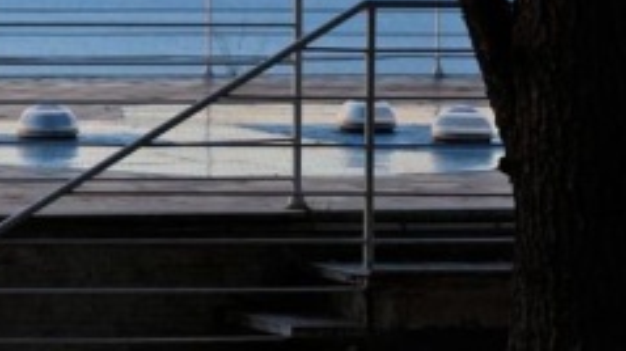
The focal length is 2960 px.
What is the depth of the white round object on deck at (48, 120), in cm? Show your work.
Endpoints: (17, 128), (79, 128)
Real size: about 30.1 cm
Size in the image = 79 - 17 = 62 px
Depth = focal length * real size / size in the image = 2960 * 30.1 / 62 = 1437.0 cm
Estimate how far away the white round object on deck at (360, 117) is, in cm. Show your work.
Endpoints: (339, 117), (397, 119)
Real size: about 30.0 cm
Size in the image = sqrt((397 - 339)^2 + (119 - 117)^2) = 58 px
Depth = focal length * real size / size in the image = 2960 * 30.0 / 58 = 1531.0 cm
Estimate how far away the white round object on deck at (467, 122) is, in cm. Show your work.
Endpoints: (430, 128), (495, 128)
Real size: about 32.1 cm
Size in the image = 495 - 430 = 65 px
Depth = focal length * real size / size in the image = 2960 * 32.1 / 65 = 1461.8 cm
